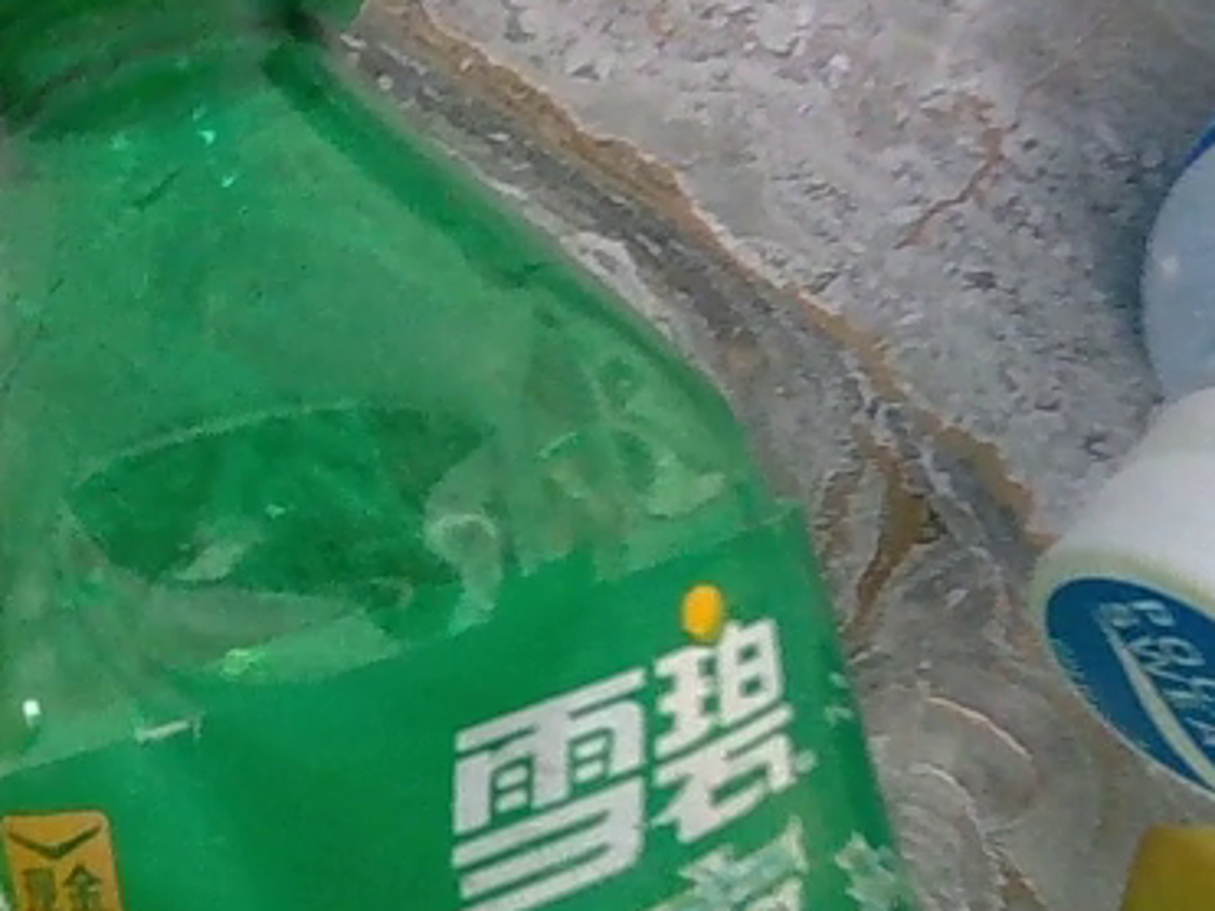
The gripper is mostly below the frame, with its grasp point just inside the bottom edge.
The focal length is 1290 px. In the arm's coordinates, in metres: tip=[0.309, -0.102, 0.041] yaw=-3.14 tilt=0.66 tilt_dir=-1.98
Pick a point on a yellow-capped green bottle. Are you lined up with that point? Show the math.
Yellow-capped green bottle: pixel (381, 752)
Going straight down, the gripper lands at: (479, 908)
Offset right in the picture ≈ -0.015 m
Offset up in the picture ≈ 0.014 m
Picture right, in the arm's axes = (cos(yaw), sin(yaw)) = (cos(-3.14), sin(-3.14)) = (-1.000, -0.002)
Picture up, in the arm's axes = (-sin(yaw), cos(yaw)) = (0.002, -1.000)
Move = offset right × picture right + offset up × picture up = -0.015 × (-1.000, -0.002) + 0.014 × (0.002, -1.000) = (0.015, -0.014) m
New position = tip + move = (0.309, -0.102) + (0.015, -0.014) = (0.324, -0.116) m
Distance to move = √(0.015² + (-0.014)²) = 0.021 m
Lined up (within 0.02 m)? 0.021 ≥ 0.02, so no
